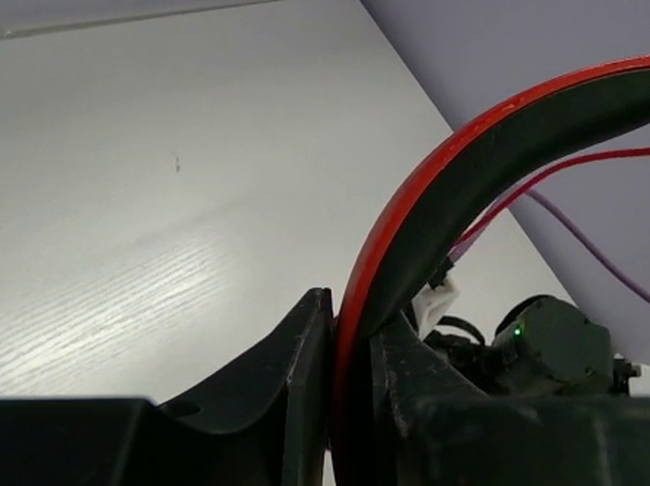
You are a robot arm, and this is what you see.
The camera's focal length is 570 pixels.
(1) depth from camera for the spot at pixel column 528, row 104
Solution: 0.116 meters
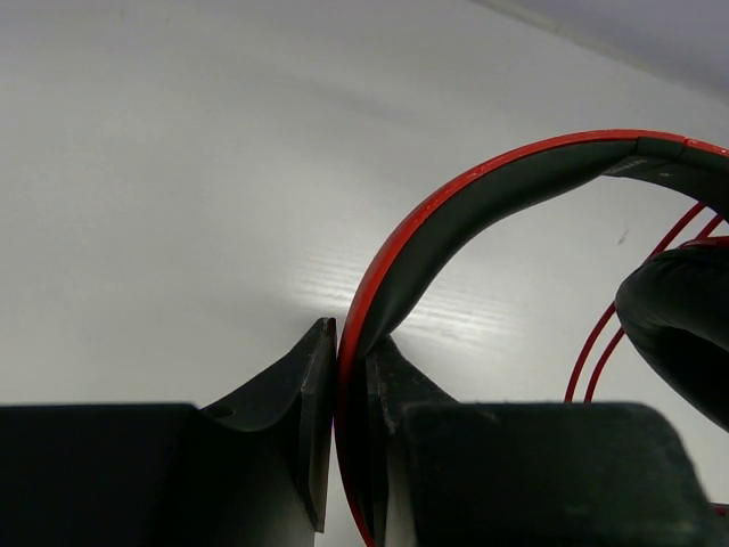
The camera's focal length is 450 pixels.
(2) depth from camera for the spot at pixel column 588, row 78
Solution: 0.429 meters
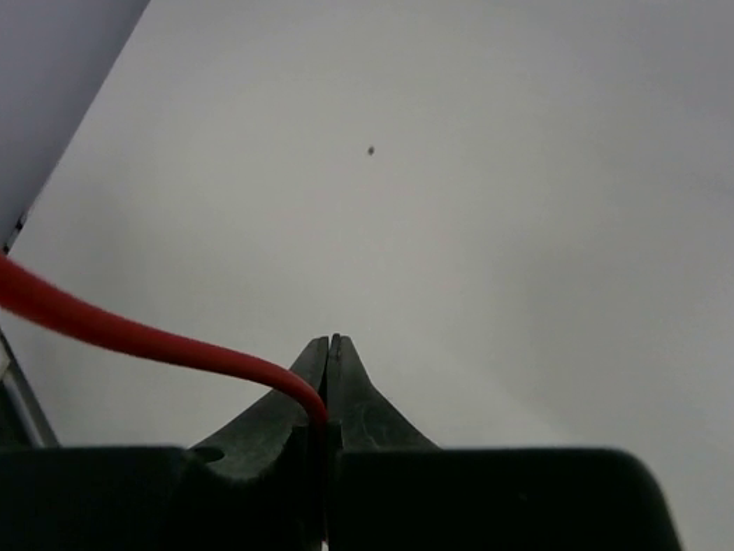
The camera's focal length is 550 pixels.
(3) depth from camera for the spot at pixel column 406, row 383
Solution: 0.265 meters
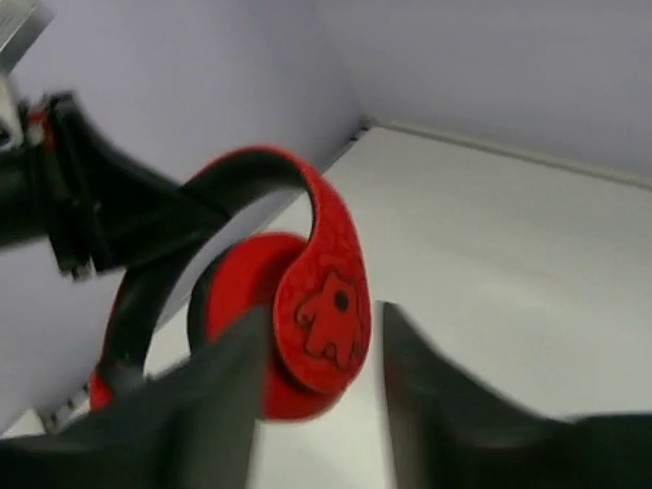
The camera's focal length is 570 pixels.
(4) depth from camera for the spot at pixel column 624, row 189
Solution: 0.662 meters
